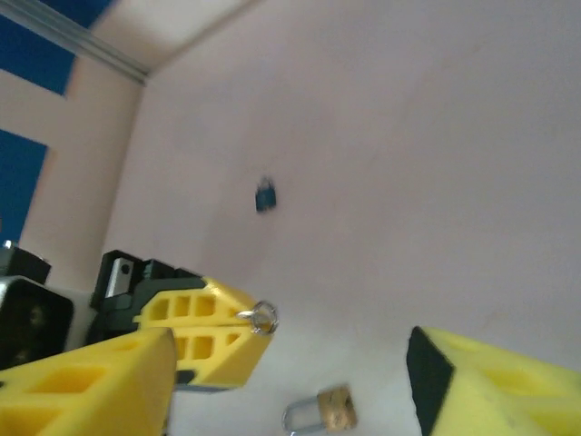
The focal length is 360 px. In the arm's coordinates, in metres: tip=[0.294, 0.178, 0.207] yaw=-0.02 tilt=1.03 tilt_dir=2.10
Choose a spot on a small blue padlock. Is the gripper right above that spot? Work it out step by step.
Small blue padlock: pixel (265, 193)
Going straight down, the gripper lands at: (486, 348)
Offset right in the image ≈ -0.199 m
Offset up in the image ≈ 0.166 m
Image right, in the arm's axes = (cos(yaw), sin(yaw)) = (cos(-0.02), sin(-0.02)) = (1.000, -0.020)
Image up, in the arm's axes = (-sin(yaw), cos(yaw)) = (0.020, 1.000)
Move = offset right × image right + offset up × image up = -0.199 × (1.000, -0.020) + 0.166 × (0.020, 1.000) = (-0.196, 0.170) m
Target = tip + move = (0.294, 0.178) + (-0.196, 0.170) = (0.098, 0.348) m
Distance to move = √((-0.196)² + 0.170²) = 0.259 m
Lined up (within 0.02 m)? 0.259 ≥ 0.02, so no
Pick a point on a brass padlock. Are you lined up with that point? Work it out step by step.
Brass padlock: pixel (338, 417)
Going straight down, the gripper lands at: (486, 348)
Offset right in the image ≈ -0.110 m
Offset up in the image ≈ -0.050 m
Image right, in the arm's axes = (cos(yaw), sin(yaw)) = (cos(-0.02), sin(-0.02)) = (1.000, -0.020)
Image up, in the arm's axes = (-sin(yaw), cos(yaw)) = (0.020, 1.000)
Move = offset right × image right + offset up × image up = -0.110 × (1.000, -0.020) + (-0.050) × (0.020, 1.000) = (-0.111, -0.048) m
Target = tip + move = (0.294, 0.178) + (-0.111, -0.048) = (0.183, 0.130) m
Distance to move = √((-0.111)² + (-0.048)²) = 0.121 m
Lined up (within 0.02 m)? 0.121 ≥ 0.02, so no
